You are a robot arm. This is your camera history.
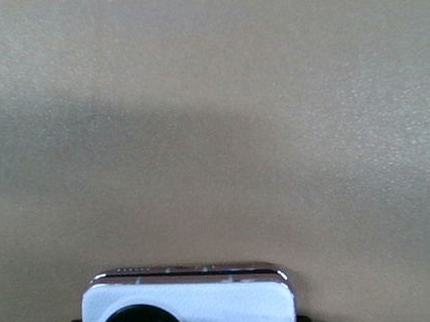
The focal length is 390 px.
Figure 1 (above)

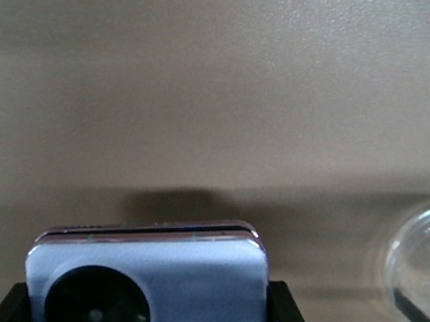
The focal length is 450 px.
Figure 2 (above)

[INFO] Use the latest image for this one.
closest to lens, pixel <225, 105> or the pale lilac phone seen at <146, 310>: The pale lilac phone seen at <146, 310>
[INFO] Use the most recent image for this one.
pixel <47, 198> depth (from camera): 17.8 cm
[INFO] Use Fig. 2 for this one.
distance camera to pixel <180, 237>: 13.9 cm
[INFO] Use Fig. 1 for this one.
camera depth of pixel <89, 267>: 15.1 cm
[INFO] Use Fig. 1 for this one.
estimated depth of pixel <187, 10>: 14.2 cm
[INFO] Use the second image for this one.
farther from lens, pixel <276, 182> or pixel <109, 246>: Pixel <276, 182>
